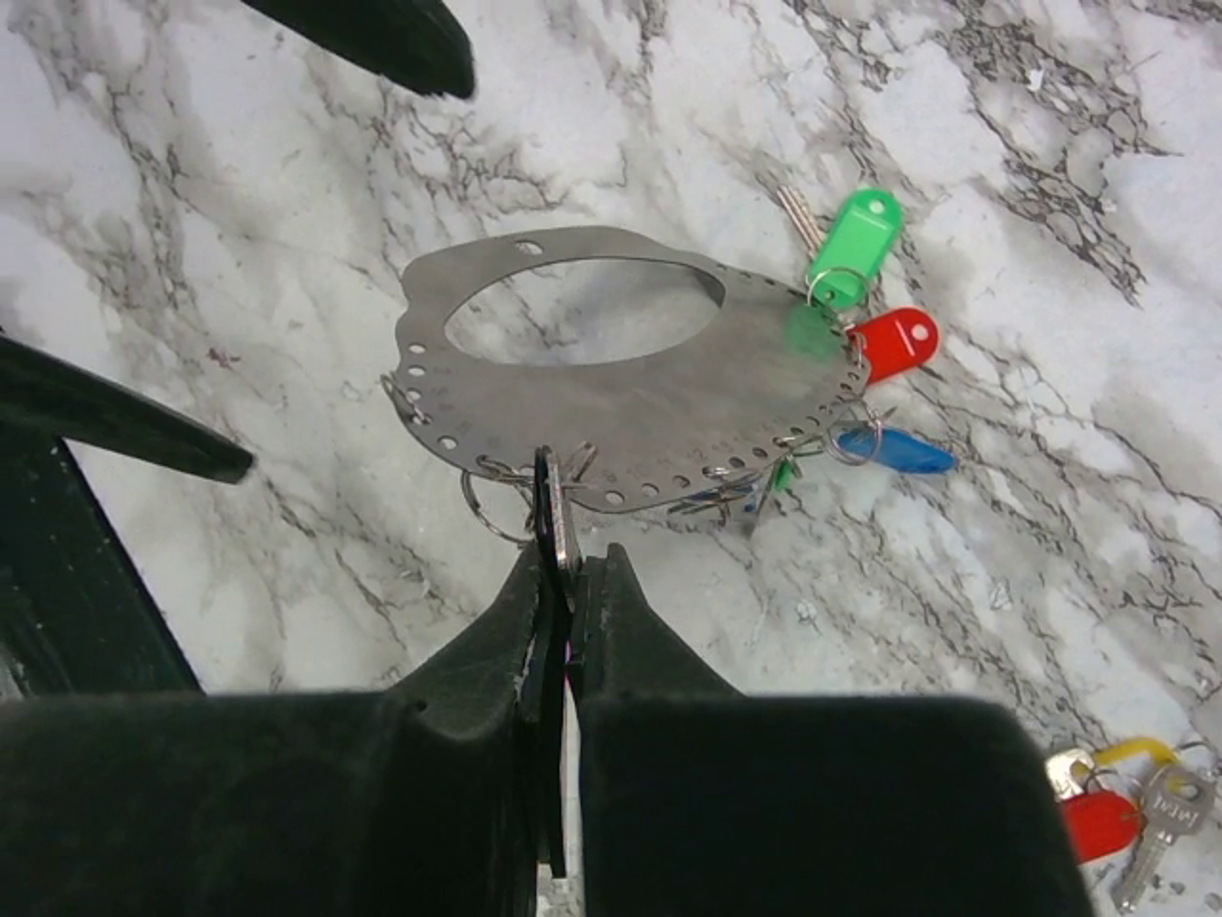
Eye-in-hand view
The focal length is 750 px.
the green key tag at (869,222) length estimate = 49 millimeters.
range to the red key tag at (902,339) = 264 millimeters.
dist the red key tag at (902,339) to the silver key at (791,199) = 69 millimeters.
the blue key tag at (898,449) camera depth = 263 millimeters.
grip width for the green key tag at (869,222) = 21 millimeters.
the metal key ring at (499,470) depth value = 160 millimeters.
